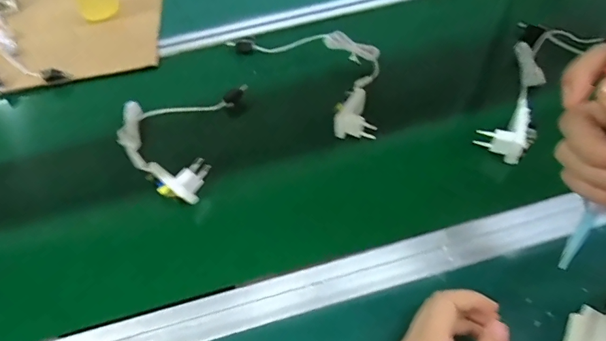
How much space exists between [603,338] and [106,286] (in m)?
0.932

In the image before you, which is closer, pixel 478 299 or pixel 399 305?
pixel 478 299

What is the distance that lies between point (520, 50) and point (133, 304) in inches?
37.03

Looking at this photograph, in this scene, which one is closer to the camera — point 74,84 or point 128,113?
point 128,113

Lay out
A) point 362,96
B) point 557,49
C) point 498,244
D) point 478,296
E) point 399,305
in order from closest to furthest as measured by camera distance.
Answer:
point 478,296
point 399,305
point 498,244
point 362,96
point 557,49

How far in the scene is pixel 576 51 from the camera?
570 mm

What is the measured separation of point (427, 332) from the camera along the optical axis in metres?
0.296

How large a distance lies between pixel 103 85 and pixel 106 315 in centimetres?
56.3

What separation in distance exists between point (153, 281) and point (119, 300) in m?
0.085

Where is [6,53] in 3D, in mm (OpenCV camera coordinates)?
(-460, -182, 614)

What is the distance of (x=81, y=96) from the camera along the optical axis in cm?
64.4

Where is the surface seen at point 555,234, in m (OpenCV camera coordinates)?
(0.254, 0.065, 0.399)

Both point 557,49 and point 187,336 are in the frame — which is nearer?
point 187,336

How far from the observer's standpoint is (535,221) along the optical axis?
404mm

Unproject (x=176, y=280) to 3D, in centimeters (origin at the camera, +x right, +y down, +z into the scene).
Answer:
(-30.7, 26.8, 96.2)

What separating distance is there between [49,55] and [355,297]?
62.4 centimetres

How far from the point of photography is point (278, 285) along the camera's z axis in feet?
1.264

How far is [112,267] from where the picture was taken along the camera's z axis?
0.924 m

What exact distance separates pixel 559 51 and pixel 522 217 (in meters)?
0.332

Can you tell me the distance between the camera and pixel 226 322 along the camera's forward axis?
0.377 m

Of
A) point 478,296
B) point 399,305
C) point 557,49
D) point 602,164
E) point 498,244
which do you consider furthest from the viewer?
point 557,49

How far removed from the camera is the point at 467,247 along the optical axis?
0.407 metres

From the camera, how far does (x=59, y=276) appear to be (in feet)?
2.871
